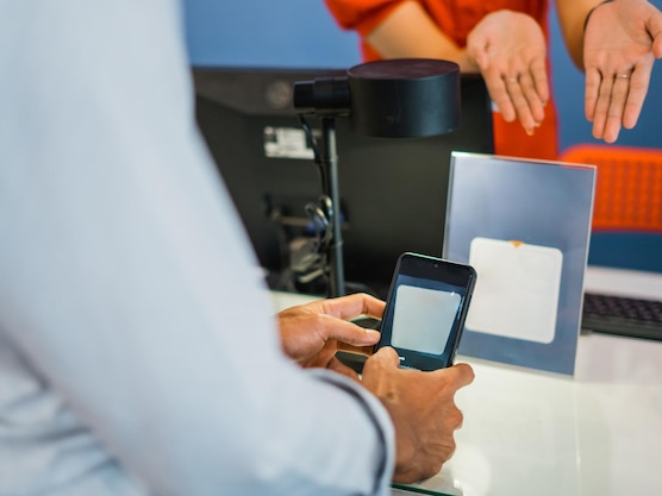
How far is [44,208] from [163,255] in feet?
0.27

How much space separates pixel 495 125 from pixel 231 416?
78cm

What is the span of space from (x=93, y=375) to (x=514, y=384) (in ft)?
2.27

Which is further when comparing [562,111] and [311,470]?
[562,111]

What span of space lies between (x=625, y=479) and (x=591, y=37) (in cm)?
67

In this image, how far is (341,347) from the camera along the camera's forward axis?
41.5 inches

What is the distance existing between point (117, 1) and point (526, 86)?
80cm

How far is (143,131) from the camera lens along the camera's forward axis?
55 centimetres

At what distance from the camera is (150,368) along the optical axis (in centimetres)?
57

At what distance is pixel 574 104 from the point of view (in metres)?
2.30

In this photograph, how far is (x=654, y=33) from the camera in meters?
1.17

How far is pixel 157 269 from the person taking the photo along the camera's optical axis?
56 cm

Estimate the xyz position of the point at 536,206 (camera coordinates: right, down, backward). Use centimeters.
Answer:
(28, -6, -113)

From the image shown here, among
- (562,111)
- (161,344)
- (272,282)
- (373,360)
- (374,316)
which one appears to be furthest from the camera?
(562,111)

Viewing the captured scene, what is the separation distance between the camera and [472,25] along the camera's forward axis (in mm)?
1723

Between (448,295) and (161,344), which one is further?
(448,295)

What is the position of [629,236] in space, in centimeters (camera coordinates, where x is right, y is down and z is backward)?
(87, -3, -243)

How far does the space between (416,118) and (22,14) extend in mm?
614

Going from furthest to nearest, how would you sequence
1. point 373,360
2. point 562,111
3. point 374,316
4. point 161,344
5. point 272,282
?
1. point 562,111
2. point 272,282
3. point 374,316
4. point 373,360
5. point 161,344

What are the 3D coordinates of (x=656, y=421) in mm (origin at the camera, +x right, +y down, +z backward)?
(402, 215, -1030)

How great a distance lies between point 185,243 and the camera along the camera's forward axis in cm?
57

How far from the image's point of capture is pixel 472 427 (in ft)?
3.39

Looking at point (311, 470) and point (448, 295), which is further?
point (448, 295)
